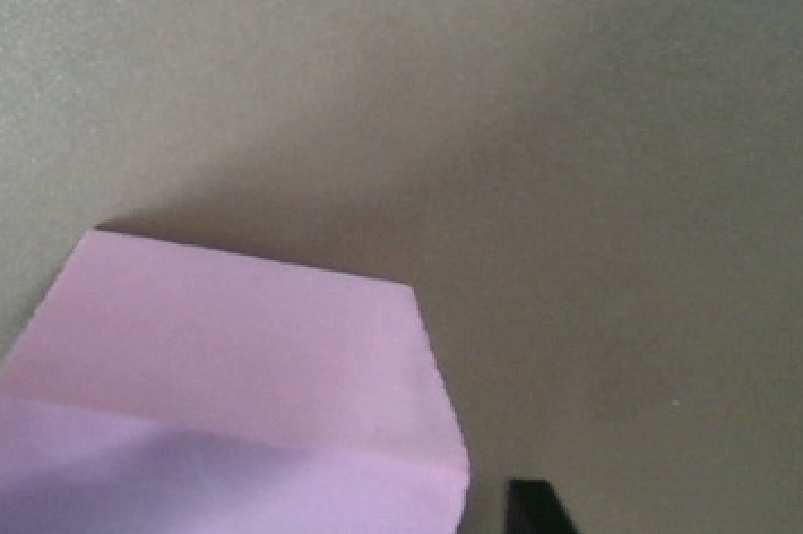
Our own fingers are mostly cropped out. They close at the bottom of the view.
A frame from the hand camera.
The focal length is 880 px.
The camera sees the pale lilac matte foam cube at pixel [213, 523] at a depth of 11.1cm.
Aligning the fingers with the pale lilac matte foam cube at pixel [213, 523], as seen in the wrist camera, takes a vertical move of 2.5cm up.
To line the gripper up with the pale lilac matte foam cube at pixel [213, 523], it needs to move 0.2cm left.
